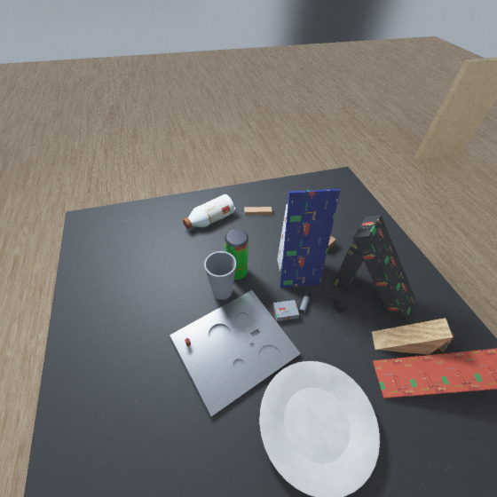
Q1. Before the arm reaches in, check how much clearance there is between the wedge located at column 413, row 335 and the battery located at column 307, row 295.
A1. 6 inches

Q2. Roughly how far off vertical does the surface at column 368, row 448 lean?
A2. 69 degrees

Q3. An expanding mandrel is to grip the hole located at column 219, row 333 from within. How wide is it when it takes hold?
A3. 2 inches

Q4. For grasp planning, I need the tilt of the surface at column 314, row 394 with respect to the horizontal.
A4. 0 degrees

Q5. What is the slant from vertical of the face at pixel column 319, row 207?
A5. 12 degrees

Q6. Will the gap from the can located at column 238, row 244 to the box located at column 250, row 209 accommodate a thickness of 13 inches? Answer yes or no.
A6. No

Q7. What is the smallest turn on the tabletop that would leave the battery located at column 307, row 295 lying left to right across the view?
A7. 67 degrees

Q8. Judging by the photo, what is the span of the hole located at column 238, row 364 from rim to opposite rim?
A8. 1 inch

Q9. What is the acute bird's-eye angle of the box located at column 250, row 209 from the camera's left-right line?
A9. 3 degrees

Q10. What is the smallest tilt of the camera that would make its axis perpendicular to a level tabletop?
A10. 40 degrees

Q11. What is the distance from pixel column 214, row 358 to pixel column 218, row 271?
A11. 8 inches

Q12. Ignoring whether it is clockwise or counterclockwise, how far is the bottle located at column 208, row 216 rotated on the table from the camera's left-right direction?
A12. 38 degrees

